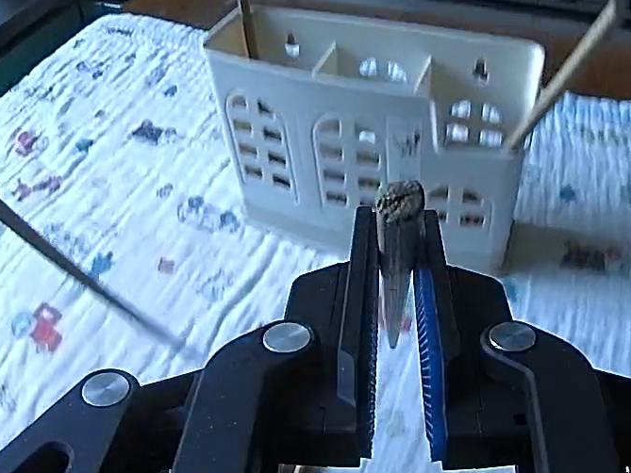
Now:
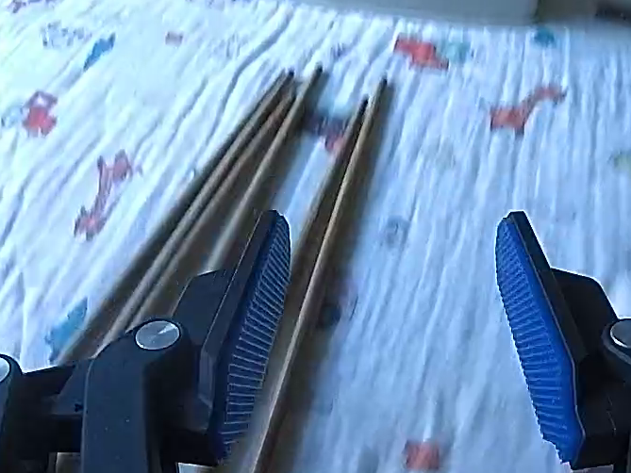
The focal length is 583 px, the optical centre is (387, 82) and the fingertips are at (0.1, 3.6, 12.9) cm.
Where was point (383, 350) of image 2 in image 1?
out of view
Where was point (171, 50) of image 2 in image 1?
[163, 279]
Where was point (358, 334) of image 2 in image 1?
out of view
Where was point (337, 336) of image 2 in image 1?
out of view
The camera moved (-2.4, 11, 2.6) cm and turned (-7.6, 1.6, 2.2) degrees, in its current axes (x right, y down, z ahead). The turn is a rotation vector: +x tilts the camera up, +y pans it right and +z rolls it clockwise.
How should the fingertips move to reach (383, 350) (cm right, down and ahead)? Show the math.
In image 1: out of view, so can't triangulate
Depth: about 20.1 cm
Right of the camera: about -0.1 cm
Down from the camera: about 10.0 cm
From the fingertips = (right, down, depth) - fingertips = (-0.1, 10.0, 20.1) - (0.1, 3.6, 12.9) = (-0.2, 6.4, 7.2) cm
Between the fingers? no
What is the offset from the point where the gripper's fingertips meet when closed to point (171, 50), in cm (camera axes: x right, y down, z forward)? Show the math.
In image 1: (163, 279)
Lens distortion: too large to triangulate
Depth: about 33.9 cm
Right of the camera: about -13.2 cm
Down from the camera: about -1.9 cm
From the fingertips = (right, down, depth) - fingertips = (-13.2, -1.9, 33.9) - (0.1, 3.6, 12.9) = (-13.3, -5.5, 21.0) cm
Between the fingers? no
